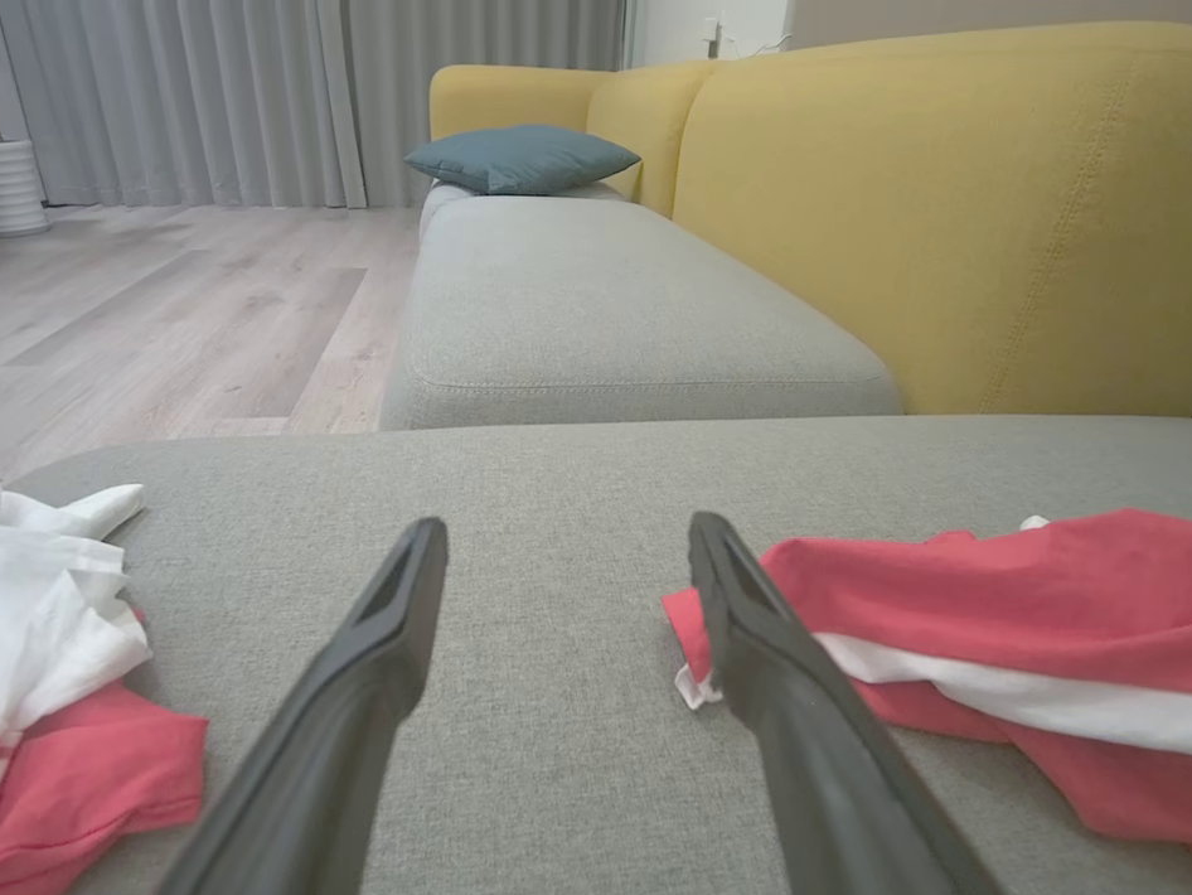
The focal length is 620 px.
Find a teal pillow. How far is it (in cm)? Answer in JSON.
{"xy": [533, 159], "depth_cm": 155.7}
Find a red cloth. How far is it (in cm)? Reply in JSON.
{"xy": [86, 764], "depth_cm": 17.6}
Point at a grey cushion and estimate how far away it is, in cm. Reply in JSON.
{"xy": [572, 792], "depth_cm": 20.0}
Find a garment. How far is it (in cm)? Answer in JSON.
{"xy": [1133, 640], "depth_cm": 18.2}
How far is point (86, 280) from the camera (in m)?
1.995
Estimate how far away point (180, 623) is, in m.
0.259
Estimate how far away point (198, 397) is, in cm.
129.6
